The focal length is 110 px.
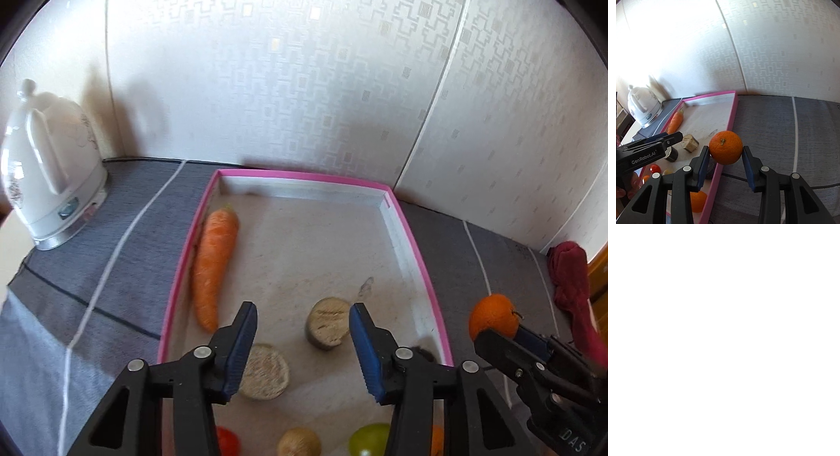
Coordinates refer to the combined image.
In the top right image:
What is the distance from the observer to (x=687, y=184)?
0.194 ft

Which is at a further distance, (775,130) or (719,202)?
(775,130)

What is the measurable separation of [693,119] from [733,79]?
15.0 cm

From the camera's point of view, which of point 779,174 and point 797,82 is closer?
point 779,174

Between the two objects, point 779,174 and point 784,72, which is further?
point 784,72

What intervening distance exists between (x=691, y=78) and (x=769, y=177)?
0.335m

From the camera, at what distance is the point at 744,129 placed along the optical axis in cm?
20.6

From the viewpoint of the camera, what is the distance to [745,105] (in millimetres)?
257

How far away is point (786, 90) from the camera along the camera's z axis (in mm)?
229

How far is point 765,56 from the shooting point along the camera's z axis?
196 millimetres

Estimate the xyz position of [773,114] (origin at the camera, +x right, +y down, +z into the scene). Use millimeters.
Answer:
(98, 4, 212)

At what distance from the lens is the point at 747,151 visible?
0.101 metres

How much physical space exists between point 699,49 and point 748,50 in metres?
0.126

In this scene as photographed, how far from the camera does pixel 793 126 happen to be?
17.4cm

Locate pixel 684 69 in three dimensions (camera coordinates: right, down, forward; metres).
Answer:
(-0.136, -0.138, 0.298)

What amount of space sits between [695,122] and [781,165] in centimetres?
22.4

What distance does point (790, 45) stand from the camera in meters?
0.152
